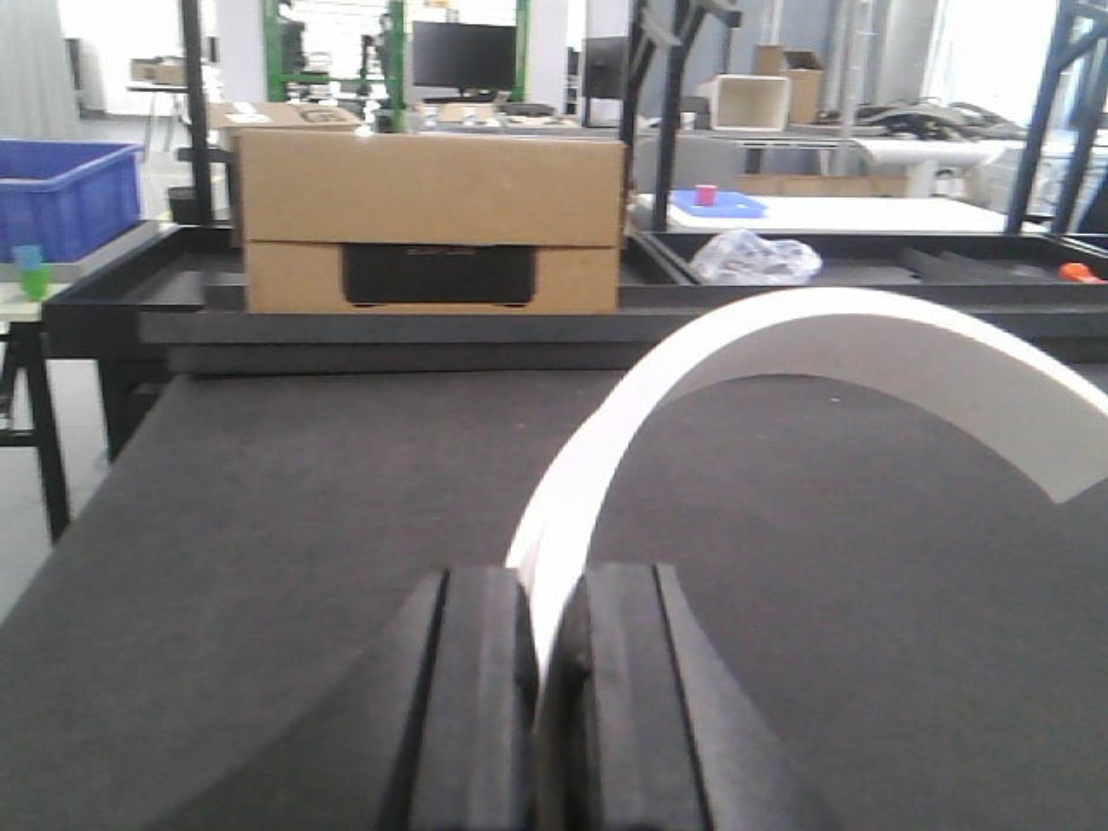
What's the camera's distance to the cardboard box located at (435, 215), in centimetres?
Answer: 104.1 centimetres
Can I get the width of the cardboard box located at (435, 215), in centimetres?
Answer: 21.2 centimetres
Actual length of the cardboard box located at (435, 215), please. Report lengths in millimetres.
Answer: 456 millimetres
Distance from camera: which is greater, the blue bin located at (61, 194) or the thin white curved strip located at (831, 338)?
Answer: The blue bin
